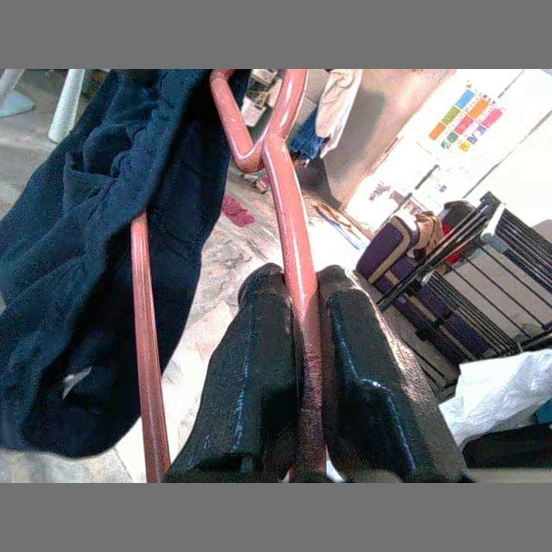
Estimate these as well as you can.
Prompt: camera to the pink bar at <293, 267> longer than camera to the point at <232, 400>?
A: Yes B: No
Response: A

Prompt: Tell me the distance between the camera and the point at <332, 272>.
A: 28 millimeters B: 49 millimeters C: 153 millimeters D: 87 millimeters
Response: D

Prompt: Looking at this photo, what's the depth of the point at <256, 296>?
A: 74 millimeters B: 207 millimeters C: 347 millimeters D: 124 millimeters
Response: A

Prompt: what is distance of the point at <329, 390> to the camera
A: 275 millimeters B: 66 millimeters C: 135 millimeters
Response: B

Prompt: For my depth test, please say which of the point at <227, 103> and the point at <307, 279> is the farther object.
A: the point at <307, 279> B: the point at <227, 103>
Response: B

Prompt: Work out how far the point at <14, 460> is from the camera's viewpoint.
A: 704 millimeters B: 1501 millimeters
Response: A

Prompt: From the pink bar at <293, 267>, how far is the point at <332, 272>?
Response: 11 millimeters

